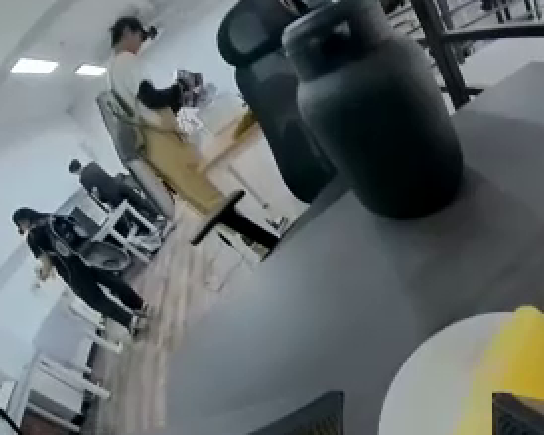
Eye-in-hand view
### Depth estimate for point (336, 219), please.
approximately 40.1 cm

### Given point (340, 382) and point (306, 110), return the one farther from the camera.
point (306, 110)

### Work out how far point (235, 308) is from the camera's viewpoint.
approximately 42.1 cm

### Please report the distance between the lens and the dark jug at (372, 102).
approximately 24.7 cm

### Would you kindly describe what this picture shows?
A tilted view of a bright indoor room shows a grey tabletop with a dark container and a yellow item on a pale round surface, while several people are busy in the background.

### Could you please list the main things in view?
There is a dark container, a yellow object on a pale round surface, a grey tabletop, a black chair, white tables and three people.

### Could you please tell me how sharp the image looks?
Somewhat soft and blurry.

